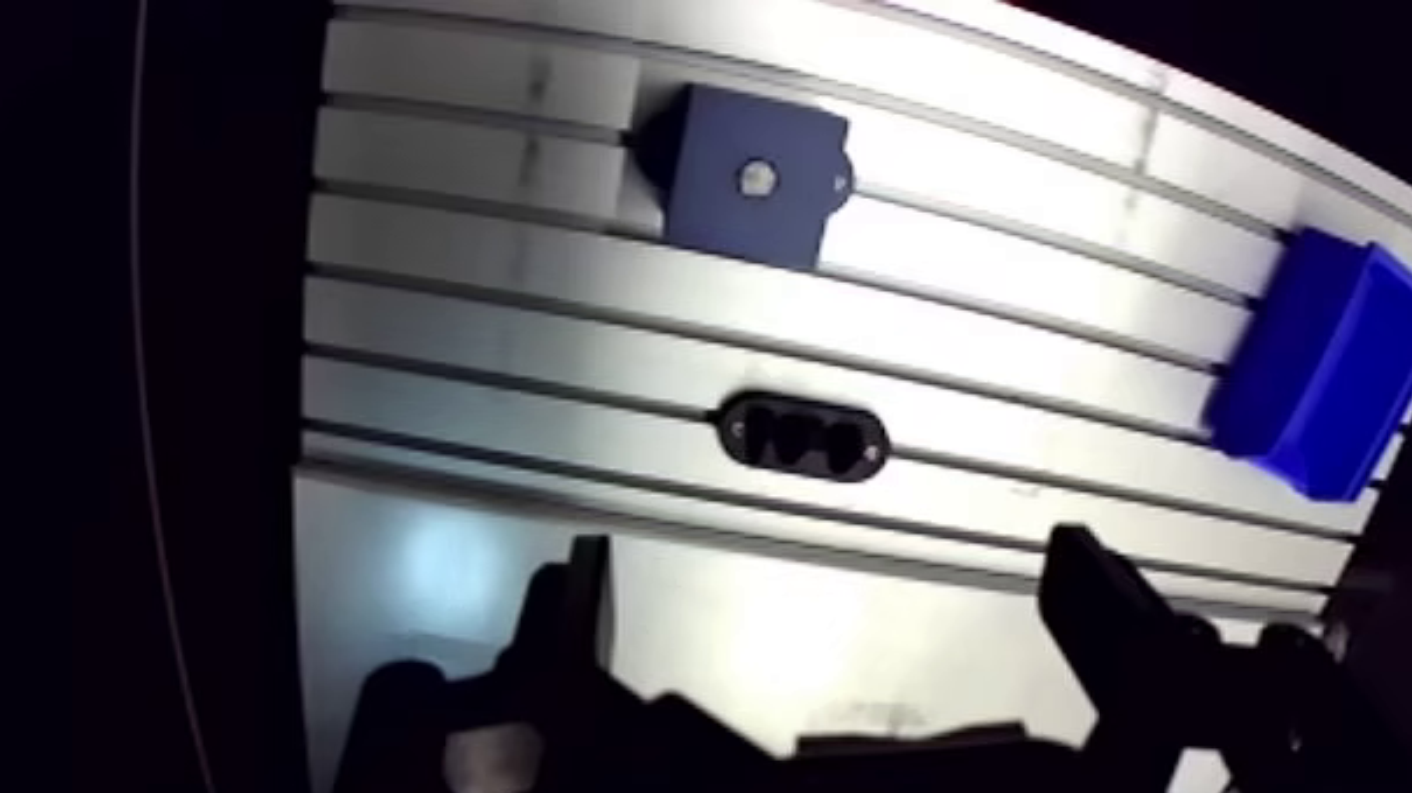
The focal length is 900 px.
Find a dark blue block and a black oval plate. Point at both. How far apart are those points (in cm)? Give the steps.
Dark blue block: pixel (748, 173), depth ≈ 39.6 cm
Black oval plate: pixel (804, 437), depth ≈ 51.5 cm
Difference in the image plane ≈ 12.6 cm
Depth difference = 51.5 - 39.6 = 11.9 cm
Straight-line distance = √(difference in the image plane² + depth difference²) = √(12.6² + 11.9²) = 17.3 cm
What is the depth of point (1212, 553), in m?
0.574
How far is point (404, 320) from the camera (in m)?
0.499
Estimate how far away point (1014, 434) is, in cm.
53.2
